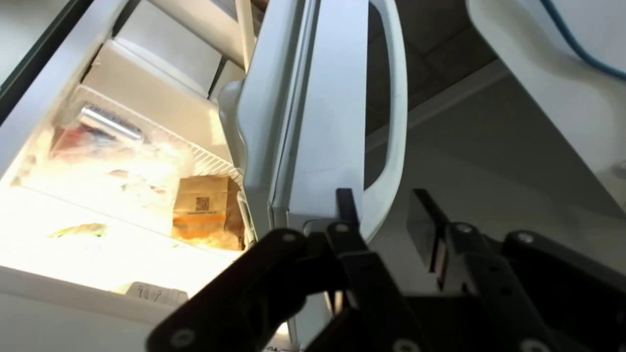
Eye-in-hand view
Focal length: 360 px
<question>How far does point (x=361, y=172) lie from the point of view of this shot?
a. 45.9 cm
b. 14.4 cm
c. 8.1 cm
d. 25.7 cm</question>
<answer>d. 25.7 cm</answer>
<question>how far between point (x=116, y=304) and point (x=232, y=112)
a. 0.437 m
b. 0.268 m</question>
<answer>a. 0.437 m</answer>
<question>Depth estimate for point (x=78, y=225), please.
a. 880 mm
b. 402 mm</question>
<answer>a. 880 mm</answer>
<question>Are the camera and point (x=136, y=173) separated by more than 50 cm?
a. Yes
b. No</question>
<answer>a. Yes</answer>
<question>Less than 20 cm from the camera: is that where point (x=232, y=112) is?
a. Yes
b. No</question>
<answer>b. No</answer>
